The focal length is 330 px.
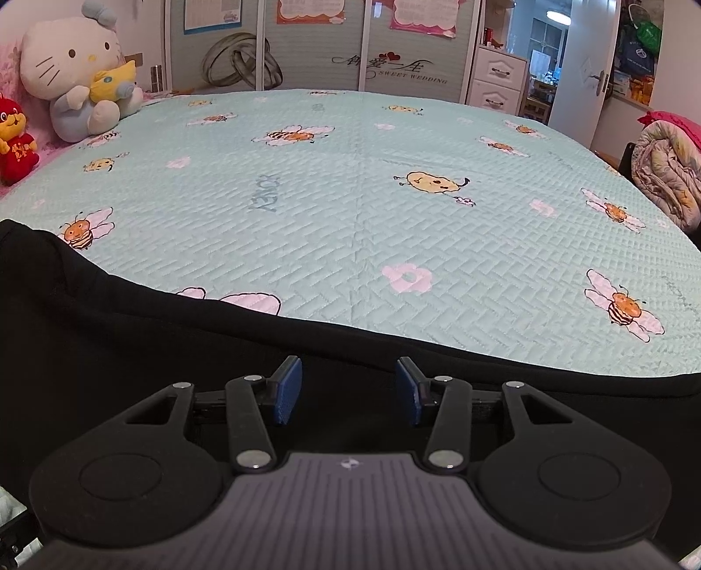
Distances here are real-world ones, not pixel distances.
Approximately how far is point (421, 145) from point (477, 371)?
0.56m

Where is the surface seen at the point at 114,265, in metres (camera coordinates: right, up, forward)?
(-0.277, 0.026, 0.305)

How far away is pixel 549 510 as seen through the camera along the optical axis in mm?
40

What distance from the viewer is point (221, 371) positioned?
0.642 feet

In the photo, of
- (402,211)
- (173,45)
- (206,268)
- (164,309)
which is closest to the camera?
(164,309)

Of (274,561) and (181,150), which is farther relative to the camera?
(181,150)

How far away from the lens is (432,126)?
0.77 m

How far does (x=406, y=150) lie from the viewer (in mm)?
594

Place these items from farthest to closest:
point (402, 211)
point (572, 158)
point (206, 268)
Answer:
point (572, 158) > point (402, 211) > point (206, 268)

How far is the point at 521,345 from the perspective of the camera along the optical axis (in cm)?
26.5

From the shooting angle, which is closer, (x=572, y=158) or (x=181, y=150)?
(x=181, y=150)

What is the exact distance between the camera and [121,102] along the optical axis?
0.77 metres

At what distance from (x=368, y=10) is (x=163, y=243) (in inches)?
77.09

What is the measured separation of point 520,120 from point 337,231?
1120mm

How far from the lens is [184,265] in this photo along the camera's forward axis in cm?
31.4

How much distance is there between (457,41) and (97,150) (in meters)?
1.98

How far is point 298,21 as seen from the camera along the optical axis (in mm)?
1479

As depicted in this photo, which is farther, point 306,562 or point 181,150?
point 181,150

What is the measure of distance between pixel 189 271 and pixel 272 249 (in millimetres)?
93

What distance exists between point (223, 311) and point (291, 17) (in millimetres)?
2094

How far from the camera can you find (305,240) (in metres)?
0.36

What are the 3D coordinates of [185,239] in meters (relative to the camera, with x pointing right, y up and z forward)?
(-0.198, 0.057, 0.346)

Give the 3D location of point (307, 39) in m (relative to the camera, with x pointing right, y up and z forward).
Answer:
(-0.279, 1.523, 1.568)
